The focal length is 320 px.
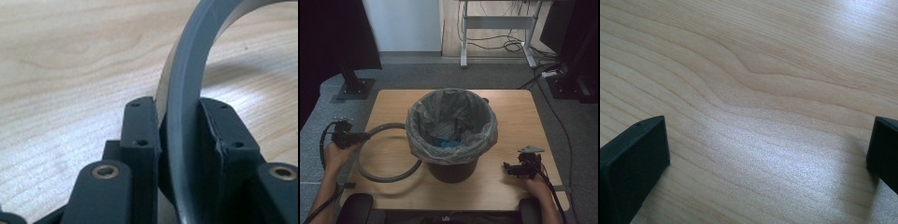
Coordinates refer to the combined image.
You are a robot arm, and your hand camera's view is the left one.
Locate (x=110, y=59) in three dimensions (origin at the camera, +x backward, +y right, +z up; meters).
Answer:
(-0.200, -0.024, 0.032)

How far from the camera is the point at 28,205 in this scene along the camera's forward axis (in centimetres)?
15.3

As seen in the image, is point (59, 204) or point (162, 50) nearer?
point (59, 204)

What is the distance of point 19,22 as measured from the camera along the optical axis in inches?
7.66

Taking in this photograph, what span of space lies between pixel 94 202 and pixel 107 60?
0.473 ft

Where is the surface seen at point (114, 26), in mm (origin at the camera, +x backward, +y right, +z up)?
(-211, -22, 55)

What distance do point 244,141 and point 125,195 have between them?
0.035 metres

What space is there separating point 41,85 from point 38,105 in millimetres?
13

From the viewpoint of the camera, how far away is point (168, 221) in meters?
0.087

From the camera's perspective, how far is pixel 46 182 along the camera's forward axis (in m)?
0.160

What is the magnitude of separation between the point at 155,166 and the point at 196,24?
0.198 feet

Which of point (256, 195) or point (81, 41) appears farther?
point (81, 41)

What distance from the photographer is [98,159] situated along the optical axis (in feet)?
0.564

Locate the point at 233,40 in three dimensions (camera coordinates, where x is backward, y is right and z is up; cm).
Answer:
(-23.3, 6.1, 5.2)

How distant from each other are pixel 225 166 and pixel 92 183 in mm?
32

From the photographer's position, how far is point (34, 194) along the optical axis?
0.512 ft

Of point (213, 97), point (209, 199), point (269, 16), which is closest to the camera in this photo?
point (209, 199)

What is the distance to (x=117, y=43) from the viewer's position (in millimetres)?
206

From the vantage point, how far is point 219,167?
0.257 ft

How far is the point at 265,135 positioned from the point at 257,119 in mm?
12

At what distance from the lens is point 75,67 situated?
0.191 metres

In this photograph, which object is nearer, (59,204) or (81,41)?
(59,204)

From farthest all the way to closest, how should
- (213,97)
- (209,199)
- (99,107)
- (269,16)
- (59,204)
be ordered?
1. (269,16)
2. (213,97)
3. (99,107)
4. (59,204)
5. (209,199)
